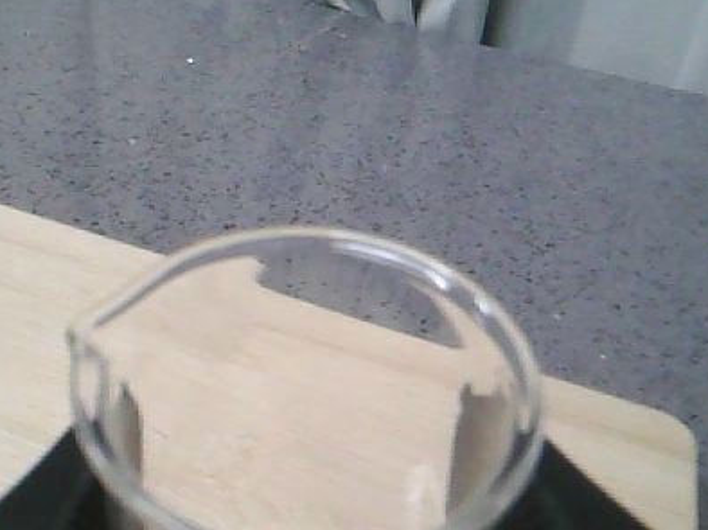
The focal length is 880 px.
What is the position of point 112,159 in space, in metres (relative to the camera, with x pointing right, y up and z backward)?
(-0.098, 0.043, -0.350)

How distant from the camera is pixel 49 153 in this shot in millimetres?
346

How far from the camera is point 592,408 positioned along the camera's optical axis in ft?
0.760

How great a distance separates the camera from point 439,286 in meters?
0.107

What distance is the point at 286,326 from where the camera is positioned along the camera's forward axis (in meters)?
0.113

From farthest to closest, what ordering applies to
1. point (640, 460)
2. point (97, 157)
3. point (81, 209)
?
point (97, 157) → point (81, 209) → point (640, 460)

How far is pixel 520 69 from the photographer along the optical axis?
497 mm

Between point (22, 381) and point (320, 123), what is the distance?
225mm

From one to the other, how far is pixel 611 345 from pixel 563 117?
19.0 centimetres

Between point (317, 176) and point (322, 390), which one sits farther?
point (317, 176)

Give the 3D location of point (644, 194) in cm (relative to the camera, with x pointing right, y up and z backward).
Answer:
(12.4, 3.0, -38.4)

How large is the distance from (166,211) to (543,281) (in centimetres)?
13.8

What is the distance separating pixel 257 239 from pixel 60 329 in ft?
0.460

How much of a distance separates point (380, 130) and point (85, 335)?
1.041ft

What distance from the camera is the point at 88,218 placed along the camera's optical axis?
311 millimetres

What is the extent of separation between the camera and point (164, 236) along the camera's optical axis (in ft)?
1.007

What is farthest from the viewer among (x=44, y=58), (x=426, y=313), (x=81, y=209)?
(x=44, y=58)

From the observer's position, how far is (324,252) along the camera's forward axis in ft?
0.353

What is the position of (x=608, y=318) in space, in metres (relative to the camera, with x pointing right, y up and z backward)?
(0.084, -0.018, -0.300)

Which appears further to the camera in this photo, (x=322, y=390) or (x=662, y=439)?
(x=662, y=439)

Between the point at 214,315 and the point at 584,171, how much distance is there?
1.037 feet

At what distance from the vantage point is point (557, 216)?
0.358m

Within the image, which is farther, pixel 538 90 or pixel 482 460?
pixel 538 90
